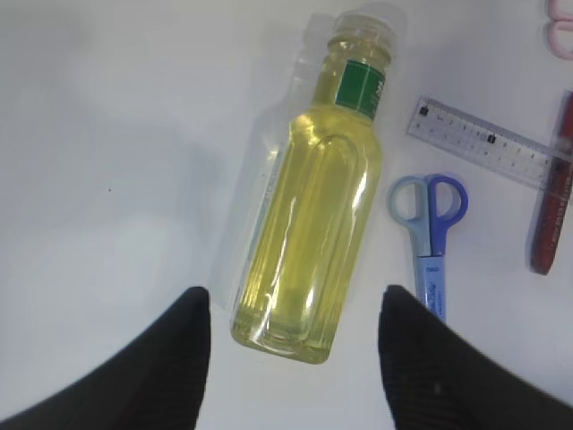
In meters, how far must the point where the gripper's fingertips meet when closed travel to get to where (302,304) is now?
0.126

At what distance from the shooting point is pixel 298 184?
24.6 centimetres

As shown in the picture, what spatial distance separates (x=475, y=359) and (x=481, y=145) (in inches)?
10.14

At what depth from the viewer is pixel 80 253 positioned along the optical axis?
292 mm

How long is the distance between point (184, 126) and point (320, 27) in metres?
0.115

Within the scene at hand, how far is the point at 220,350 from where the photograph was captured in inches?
11.72

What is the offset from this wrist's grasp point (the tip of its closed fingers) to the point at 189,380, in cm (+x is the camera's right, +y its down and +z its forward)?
(-2.4, 0.8, -2.2)

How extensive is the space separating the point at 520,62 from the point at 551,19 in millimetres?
39

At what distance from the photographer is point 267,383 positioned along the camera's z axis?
0.983 feet

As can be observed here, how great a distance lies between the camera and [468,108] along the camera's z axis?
1.023 ft

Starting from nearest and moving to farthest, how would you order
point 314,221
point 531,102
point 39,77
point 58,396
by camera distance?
point 58,396
point 314,221
point 39,77
point 531,102

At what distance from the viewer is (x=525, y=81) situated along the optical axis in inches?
12.40

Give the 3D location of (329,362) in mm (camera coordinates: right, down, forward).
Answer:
(30, 111, 303)

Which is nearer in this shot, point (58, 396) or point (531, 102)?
point (58, 396)

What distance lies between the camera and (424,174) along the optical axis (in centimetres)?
31.0

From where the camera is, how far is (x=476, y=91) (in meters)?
0.312

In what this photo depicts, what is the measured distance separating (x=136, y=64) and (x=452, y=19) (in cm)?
22.0

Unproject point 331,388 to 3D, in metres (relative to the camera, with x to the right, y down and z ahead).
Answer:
(0.031, 0.128, 0.303)

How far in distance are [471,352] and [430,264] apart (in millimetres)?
225

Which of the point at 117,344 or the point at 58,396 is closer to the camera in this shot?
the point at 58,396

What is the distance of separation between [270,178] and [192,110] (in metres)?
0.070

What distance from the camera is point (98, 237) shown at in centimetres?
29.3

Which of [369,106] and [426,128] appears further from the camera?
[426,128]

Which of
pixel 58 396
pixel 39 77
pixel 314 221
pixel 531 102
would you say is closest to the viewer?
pixel 58 396

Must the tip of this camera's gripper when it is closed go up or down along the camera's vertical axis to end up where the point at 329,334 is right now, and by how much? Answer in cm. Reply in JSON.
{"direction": "down", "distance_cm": 4.5}

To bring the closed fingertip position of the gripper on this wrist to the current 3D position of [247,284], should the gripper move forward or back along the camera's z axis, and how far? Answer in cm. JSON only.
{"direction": "forward", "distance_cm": 12.9}

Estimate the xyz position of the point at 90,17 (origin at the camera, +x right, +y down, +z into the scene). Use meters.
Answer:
(-0.129, -0.121, 0.293)
